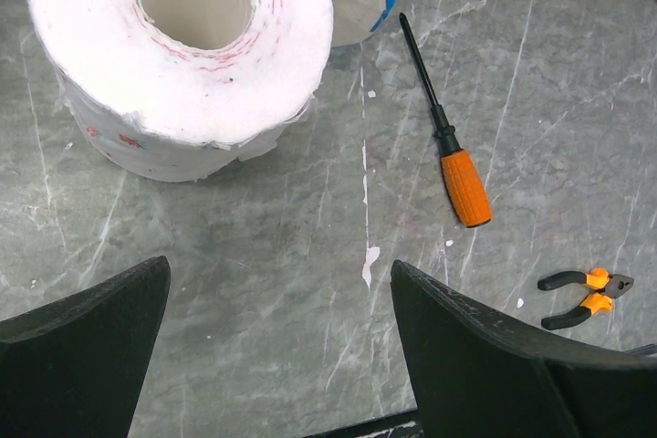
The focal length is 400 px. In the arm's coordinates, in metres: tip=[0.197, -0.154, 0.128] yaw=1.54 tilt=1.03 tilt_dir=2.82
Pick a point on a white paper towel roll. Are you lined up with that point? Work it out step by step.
White paper towel roll: at (189, 75)
Spot straight below the gripper: (205, 258)
Gap right in the image ≈ -0.035 m
Gap up in the image ≈ 0.069 m
Image right, in the arm's axes = (cos(yaw), sin(yaw)) = (cos(1.54), sin(1.54)) = (0.031, 1.000)
Image up, in the arm's axes = (-sin(yaw), cos(yaw)) = (-1.000, 0.031)
Move = gap right × image right + gap up × image up = -0.035 × (0.031, 1.000) + 0.069 × (-1.000, 0.031) = (-0.070, -0.033) m
Target = tip + move = (0.197, -0.154) + (-0.070, -0.033) = (0.127, -0.187) m
Distance to move = √((-0.070)² + (-0.033)²) = 0.077 m
Lined up (within 0.02 m)? 0.077 ≥ 0.02, so no
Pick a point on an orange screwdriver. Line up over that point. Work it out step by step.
Orange screwdriver: at (461, 175)
Spot straight below the gripper: (205, 258)
Gap right in the image ≈ 0.200 m
Gap up in the image ≈ 0.069 m
Image right, in the arm's axes = (cos(yaw), sin(yaw)) = (cos(1.54), sin(1.54)) = (0.031, 1.000)
Image up, in the arm's axes = (-sin(yaw), cos(yaw)) = (-1.000, 0.031)
Move = gap right × image right + gap up × image up = 0.200 × (0.031, 1.000) + 0.069 × (-1.000, 0.031) = (-0.063, 0.202) m
Target = tip + move = (0.197, -0.154) + (-0.063, 0.202) = (0.134, 0.048) m
Distance to move = √((-0.063)² + 0.202²) = 0.212 m
Lined up already (within 0.02 m)? 0.212 ≥ 0.02, so no
